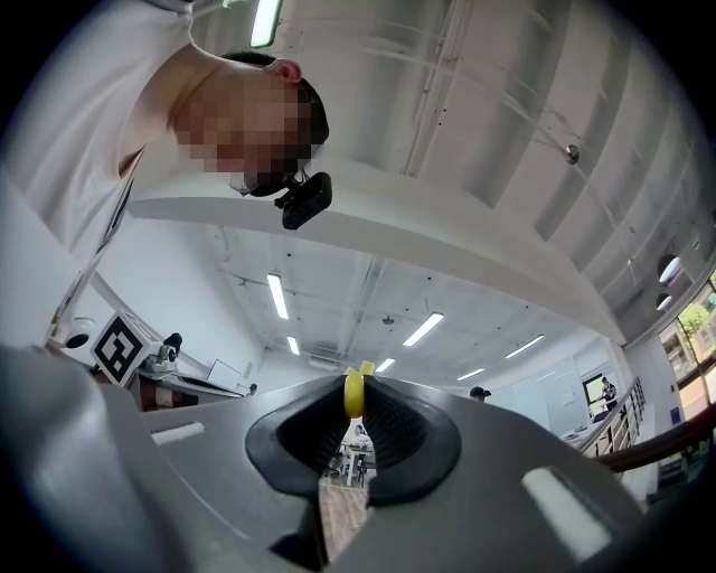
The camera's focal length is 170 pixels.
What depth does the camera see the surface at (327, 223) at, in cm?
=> 92.1 cm
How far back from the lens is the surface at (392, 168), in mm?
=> 1667 mm
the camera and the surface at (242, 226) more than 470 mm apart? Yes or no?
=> yes
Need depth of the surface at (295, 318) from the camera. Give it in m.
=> 4.272 m
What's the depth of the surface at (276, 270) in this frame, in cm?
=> 306.9 cm
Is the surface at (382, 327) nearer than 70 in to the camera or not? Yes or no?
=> no
